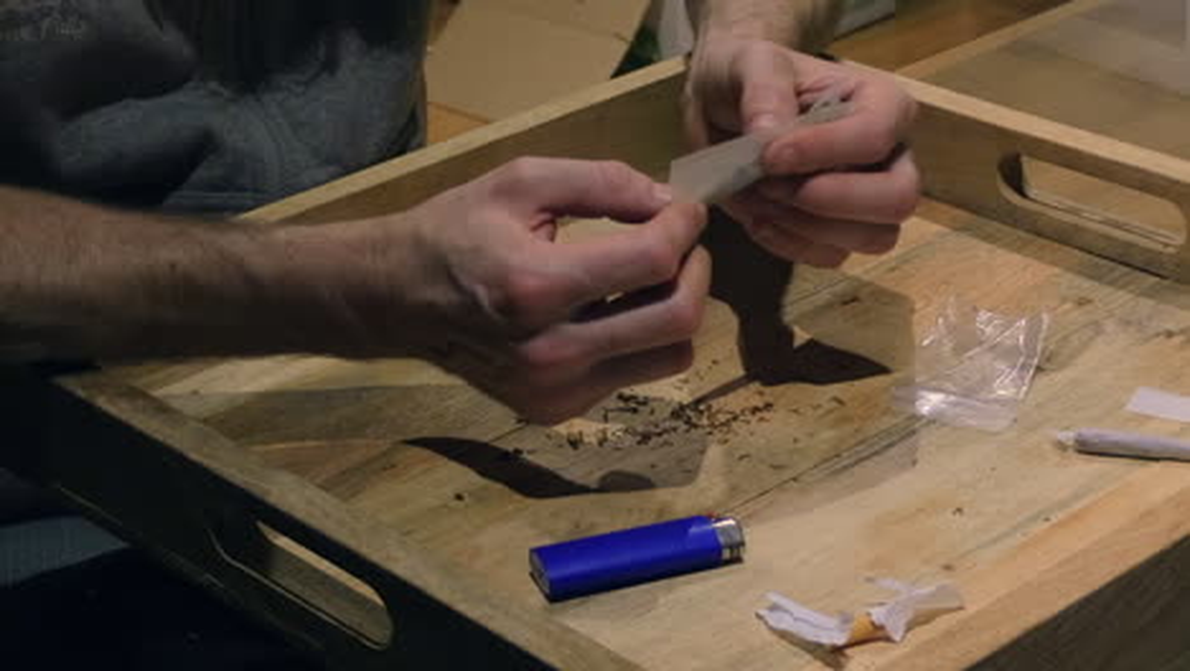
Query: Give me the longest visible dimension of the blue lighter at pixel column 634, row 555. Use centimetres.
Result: 7.2
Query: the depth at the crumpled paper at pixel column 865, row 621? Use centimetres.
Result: 90.8
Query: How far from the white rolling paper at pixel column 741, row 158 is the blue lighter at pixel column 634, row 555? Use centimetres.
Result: 17.1
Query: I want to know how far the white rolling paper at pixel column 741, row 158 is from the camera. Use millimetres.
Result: 1039
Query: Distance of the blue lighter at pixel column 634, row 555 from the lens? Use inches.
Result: 37.4
